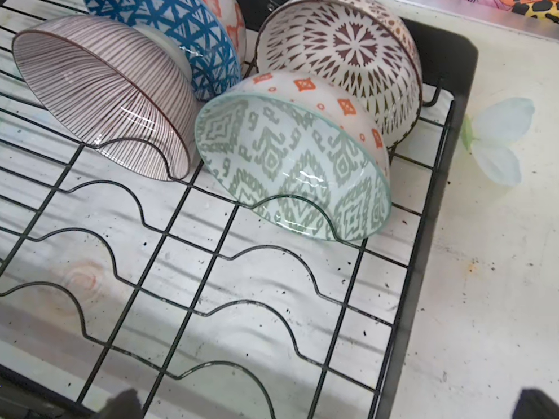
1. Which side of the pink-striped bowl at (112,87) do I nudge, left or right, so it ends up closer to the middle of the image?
left
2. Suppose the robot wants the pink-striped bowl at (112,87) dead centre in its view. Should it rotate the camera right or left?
left
